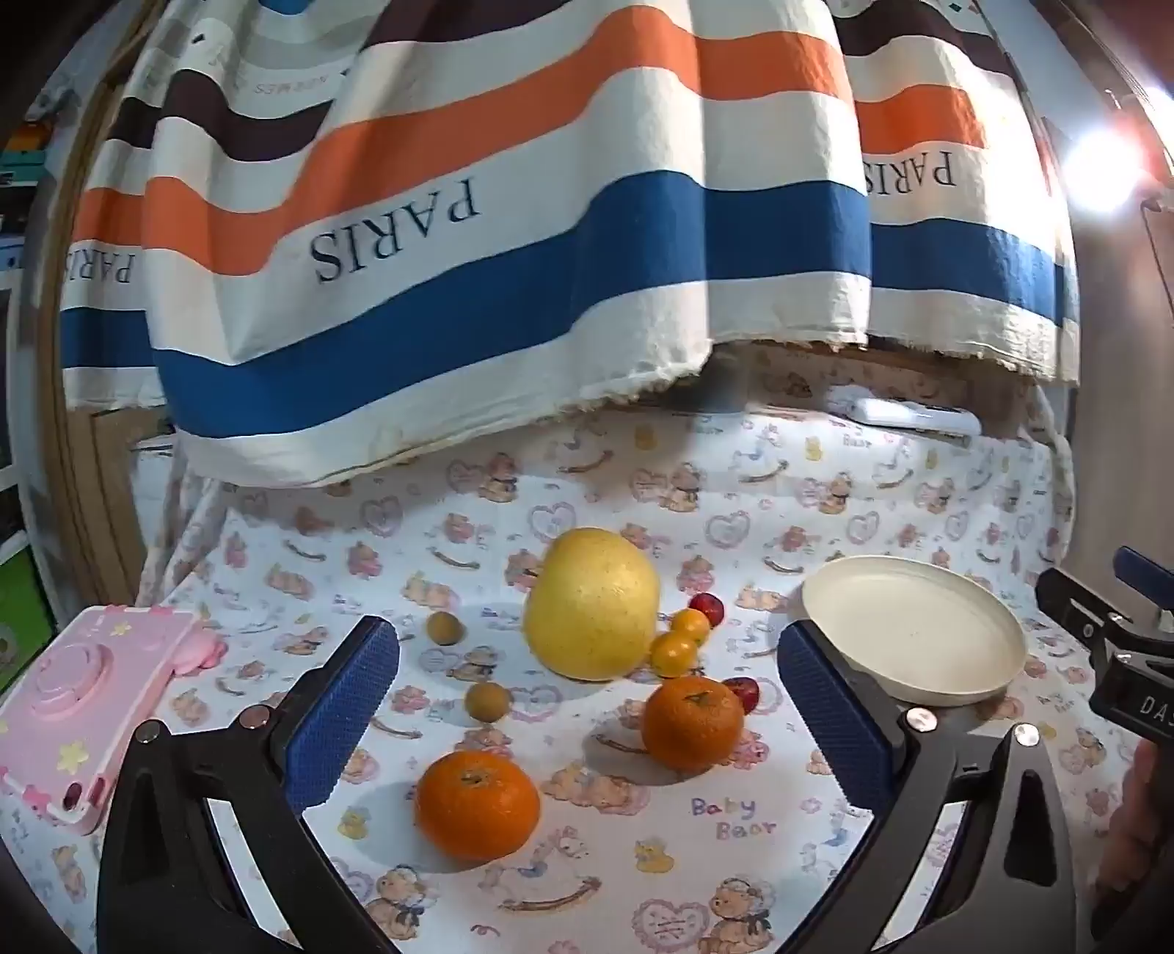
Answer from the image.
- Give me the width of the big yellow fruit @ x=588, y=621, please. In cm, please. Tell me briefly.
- Somewhere near 6.9 cm.
